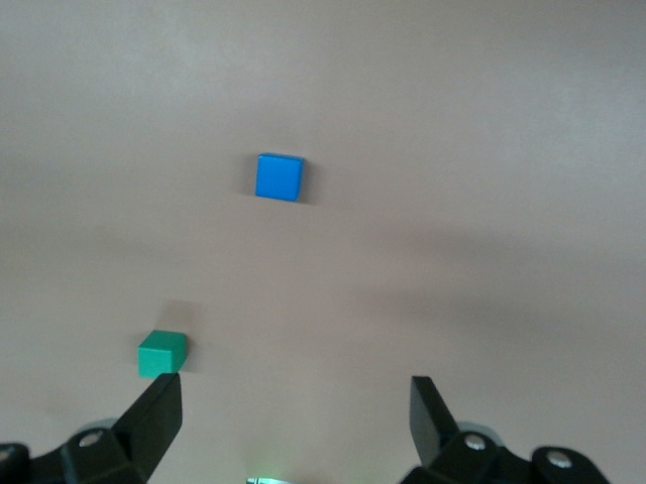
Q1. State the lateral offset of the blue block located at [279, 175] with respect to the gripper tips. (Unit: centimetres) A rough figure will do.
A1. 4 to the left

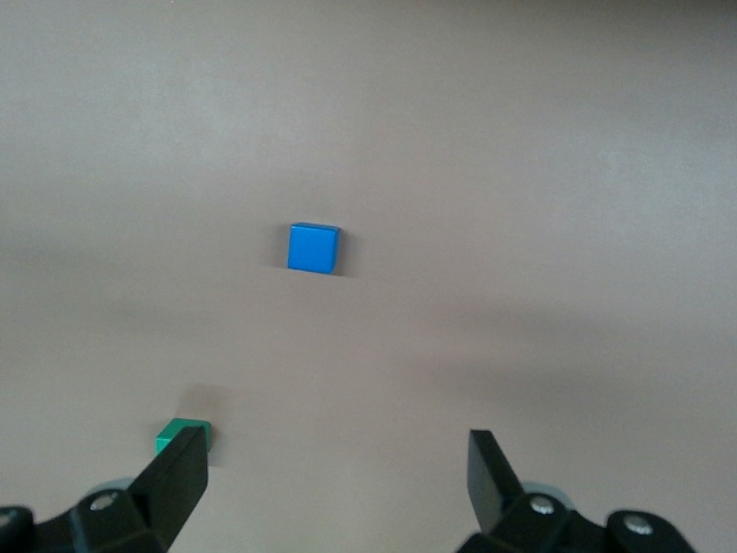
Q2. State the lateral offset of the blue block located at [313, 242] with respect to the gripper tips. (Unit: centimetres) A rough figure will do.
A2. 5 to the left

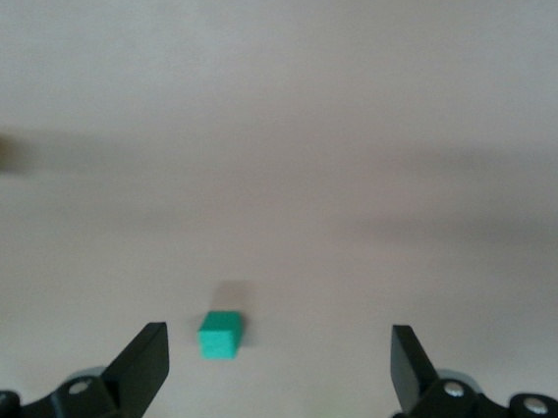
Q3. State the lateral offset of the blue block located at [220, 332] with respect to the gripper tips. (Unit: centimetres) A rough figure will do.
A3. 11 to the left

